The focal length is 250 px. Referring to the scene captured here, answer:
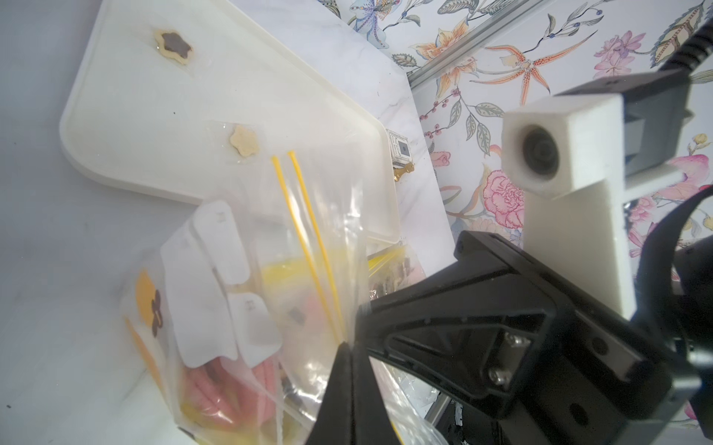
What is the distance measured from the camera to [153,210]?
195 millimetres

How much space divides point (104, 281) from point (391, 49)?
2.407 feet

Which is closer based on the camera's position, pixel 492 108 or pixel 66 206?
pixel 66 206

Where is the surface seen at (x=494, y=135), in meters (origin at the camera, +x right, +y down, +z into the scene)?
(0.385, -0.209, 0.682)

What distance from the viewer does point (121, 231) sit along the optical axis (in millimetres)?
178

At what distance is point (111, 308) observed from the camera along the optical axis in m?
0.165

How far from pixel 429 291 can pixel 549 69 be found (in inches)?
29.64

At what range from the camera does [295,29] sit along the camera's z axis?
1.288ft

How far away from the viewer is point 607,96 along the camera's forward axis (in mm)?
74

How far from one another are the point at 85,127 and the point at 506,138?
262 mm

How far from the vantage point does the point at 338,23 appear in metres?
0.507

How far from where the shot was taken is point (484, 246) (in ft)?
0.444

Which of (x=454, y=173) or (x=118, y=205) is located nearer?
(x=118, y=205)

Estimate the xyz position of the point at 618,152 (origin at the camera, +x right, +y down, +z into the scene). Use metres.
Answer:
(0.082, -0.019, 0.077)

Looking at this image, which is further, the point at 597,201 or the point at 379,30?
the point at 379,30

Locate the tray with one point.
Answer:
(127, 111)

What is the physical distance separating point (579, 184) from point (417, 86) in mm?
830

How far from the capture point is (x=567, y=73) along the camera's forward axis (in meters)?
0.582
